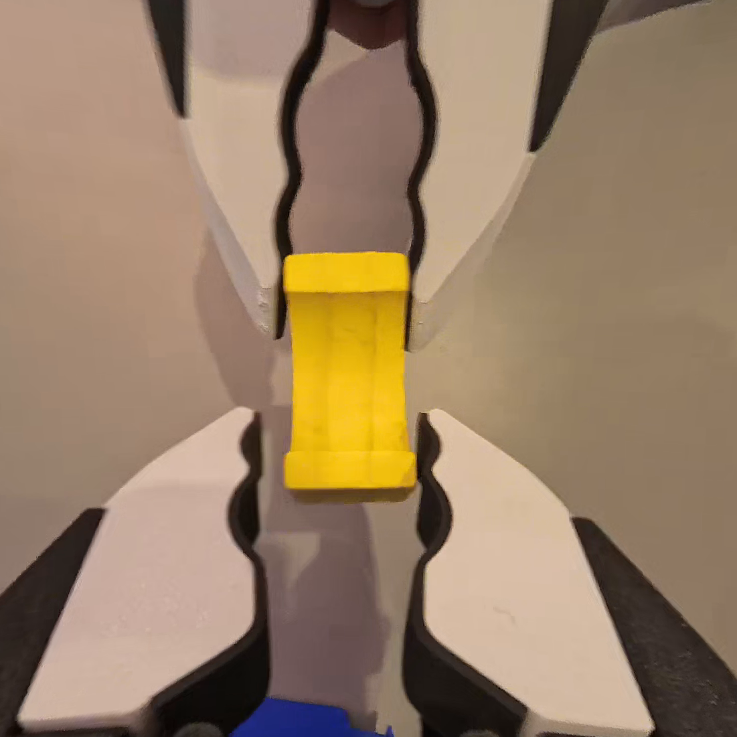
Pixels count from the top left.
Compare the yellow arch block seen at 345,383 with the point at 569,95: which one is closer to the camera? the yellow arch block seen at 345,383
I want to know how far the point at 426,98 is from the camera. 13.7 cm
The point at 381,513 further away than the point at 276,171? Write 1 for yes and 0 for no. 1
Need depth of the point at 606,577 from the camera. 7.9 cm
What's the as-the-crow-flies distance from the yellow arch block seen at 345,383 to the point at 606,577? 7.6 cm
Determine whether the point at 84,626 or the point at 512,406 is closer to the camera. the point at 84,626
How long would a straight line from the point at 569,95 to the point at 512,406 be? 16.3 cm
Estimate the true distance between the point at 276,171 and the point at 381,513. 17.8 cm
